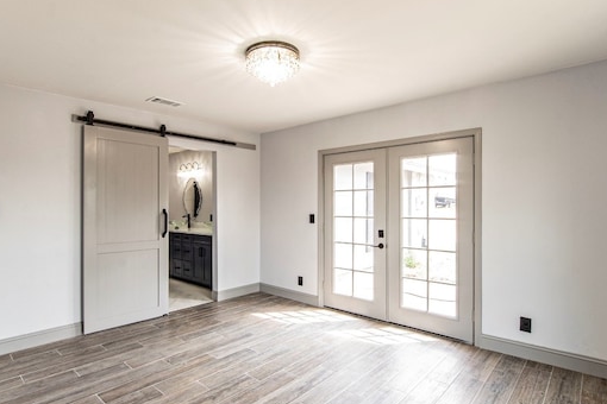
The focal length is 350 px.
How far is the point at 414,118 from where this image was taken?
382 centimetres

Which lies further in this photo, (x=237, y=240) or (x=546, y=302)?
(x=237, y=240)

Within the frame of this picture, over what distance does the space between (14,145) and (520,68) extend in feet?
15.1

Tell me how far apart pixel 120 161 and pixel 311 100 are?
2.28m

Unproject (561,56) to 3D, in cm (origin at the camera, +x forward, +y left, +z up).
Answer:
(267, -198, 112)

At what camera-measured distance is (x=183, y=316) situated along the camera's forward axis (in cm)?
428

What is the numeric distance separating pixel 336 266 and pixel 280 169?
166 centimetres

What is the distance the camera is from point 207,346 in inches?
134

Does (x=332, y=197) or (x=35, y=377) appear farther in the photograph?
(x=332, y=197)

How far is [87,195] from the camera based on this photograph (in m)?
3.63

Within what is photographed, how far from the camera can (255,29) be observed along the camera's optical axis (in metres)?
2.21

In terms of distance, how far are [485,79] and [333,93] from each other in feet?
4.56

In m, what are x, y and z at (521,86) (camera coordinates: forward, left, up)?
(3.14, -1.97, 1.05)

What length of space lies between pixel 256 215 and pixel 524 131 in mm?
3665

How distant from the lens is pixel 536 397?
2.58 metres

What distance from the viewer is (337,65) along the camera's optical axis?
9.27ft

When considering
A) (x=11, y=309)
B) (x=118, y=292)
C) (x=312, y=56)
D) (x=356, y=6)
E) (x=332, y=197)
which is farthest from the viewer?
(x=332, y=197)

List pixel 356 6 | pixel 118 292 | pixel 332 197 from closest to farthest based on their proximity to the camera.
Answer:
pixel 356 6 → pixel 118 292 → pixel 332 197

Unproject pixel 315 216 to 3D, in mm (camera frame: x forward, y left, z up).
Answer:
(4745, -165, -197)

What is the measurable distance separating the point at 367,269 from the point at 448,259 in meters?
0.99

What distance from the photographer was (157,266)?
4244mm

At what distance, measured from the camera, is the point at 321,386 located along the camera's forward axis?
2.69m

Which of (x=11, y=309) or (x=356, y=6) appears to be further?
(x=11, y=309)
